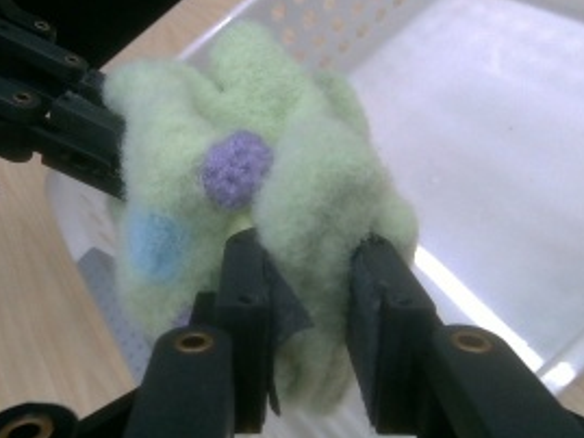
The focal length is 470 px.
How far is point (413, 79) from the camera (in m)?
0.279
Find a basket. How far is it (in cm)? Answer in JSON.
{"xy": [537, 76], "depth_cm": 24.9}
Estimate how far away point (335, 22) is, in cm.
27.3
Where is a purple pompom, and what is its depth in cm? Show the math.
Pixel: (239, 157)
Edge pixels: (217, 202), (252, 132)
Span in pixels = √((252 − 217)² + (202 − 132)²) = 78 px
Real span ≈ 1.5 cm
Distance = focal length × real span / span in pixels = 470 × 1.5 / 78 = 9.0 cm
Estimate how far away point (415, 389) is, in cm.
7.3
